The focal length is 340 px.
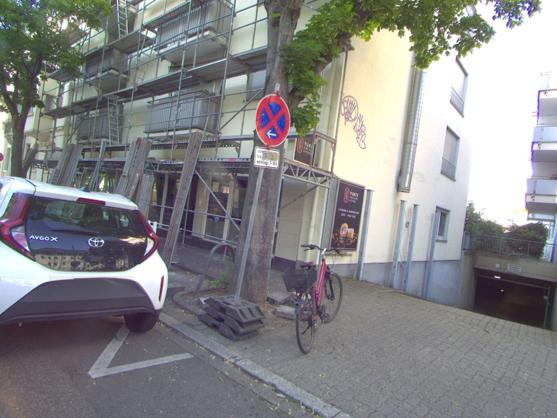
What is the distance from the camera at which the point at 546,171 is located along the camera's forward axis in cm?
1966

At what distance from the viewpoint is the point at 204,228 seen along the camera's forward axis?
35.7ft

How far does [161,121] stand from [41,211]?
8892 millimetres

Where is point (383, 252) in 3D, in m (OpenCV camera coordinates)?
(3.18, 1.27, 10.18)

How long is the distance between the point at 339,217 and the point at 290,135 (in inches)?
149

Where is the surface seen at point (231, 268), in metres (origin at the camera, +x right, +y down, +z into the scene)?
(-1.10, 1.36, 8.19)

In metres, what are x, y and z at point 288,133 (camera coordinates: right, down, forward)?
(0.14, -0.93, 4.41)

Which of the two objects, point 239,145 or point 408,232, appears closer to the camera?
point 239,145

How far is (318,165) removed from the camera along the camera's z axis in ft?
26.0

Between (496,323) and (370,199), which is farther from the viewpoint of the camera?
(496,323)

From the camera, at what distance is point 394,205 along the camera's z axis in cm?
1047

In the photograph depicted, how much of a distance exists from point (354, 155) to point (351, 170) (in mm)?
406

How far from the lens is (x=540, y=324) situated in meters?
20.4

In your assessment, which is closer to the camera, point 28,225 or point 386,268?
point 28,225

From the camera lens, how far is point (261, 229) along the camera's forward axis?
5143 mm

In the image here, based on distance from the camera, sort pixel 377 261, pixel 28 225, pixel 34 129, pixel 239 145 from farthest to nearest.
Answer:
1. pixel 34 129
2. pixel 377 261
3. pixel 239 145
4. pixel 28 225

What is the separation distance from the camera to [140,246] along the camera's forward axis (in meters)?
3.74

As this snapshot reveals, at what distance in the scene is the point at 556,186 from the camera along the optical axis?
17.0 meters

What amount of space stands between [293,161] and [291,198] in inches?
79.5

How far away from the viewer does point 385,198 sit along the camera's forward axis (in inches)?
391

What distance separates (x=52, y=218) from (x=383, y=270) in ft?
29.6

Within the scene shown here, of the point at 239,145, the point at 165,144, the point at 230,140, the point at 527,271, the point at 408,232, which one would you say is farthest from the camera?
the point at 527,271

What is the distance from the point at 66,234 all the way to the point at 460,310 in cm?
1824
